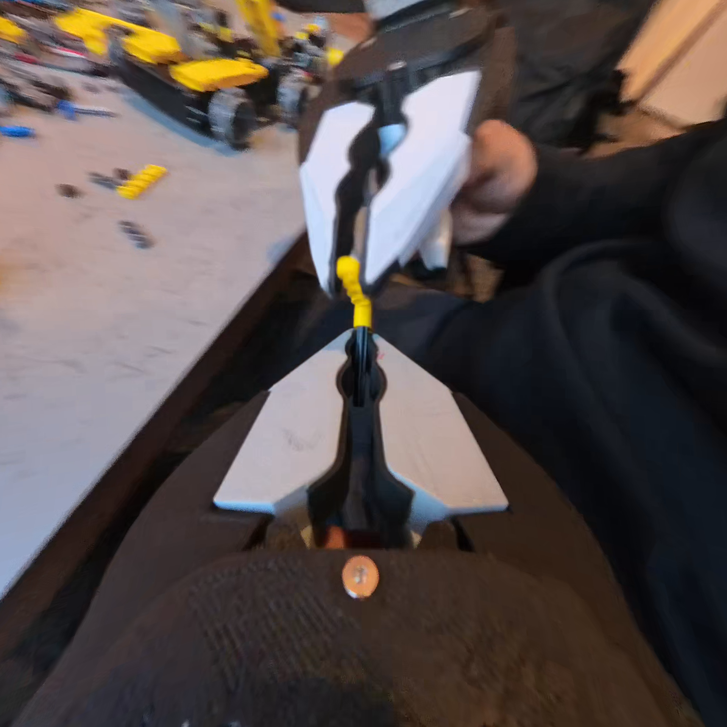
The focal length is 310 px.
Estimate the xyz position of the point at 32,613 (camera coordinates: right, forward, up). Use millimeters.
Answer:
(-120, 111, -91)

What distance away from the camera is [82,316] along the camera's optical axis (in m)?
0.152

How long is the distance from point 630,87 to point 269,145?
499.6 centimetres

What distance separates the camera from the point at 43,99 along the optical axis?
0.223 m

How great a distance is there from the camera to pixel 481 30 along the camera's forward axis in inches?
4.83

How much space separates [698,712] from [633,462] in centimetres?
6.8

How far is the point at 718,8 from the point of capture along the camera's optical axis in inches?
114.67

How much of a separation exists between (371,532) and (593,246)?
0.730ft

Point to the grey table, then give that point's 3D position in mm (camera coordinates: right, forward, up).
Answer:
(98, 354), at (-125, 144, 4)

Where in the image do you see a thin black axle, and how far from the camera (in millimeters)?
(360, 370), 122 millimeters

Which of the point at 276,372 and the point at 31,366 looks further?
the point at 276,372

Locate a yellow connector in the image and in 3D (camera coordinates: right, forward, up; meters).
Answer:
(362,312), at (-0.001, 0.121, 0.020)

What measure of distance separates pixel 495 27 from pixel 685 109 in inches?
213.03

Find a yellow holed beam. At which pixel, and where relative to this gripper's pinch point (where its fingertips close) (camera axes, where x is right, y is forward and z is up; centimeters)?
(348, 271), offset (-0.5, -5.5, 1.4)

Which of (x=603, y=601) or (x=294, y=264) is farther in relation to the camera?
(x=294, y=264)

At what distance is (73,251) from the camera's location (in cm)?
16.9

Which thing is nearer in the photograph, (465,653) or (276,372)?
(465,653)

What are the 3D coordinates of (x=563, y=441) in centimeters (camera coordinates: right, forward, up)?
(8.4, 12.7, -3.2)

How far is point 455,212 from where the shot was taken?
0.663ft

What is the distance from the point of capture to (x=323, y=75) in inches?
14.27

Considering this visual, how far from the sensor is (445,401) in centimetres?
9.2
